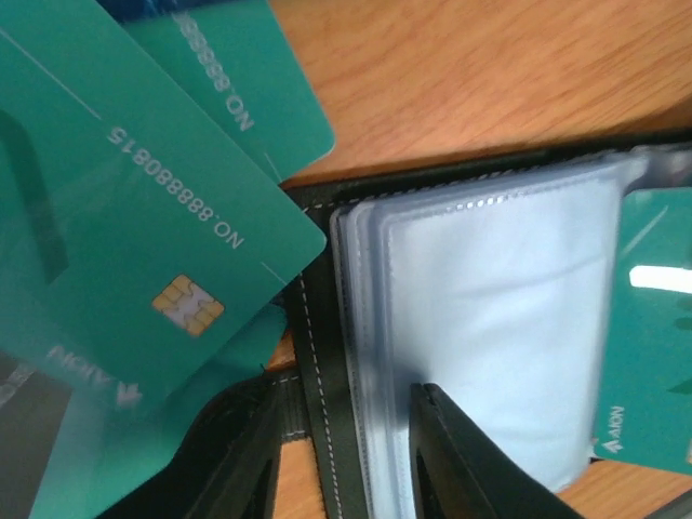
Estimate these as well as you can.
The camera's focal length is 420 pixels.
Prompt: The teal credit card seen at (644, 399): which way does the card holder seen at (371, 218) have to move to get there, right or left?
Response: right

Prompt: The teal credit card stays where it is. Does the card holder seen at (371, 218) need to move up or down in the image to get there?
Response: down

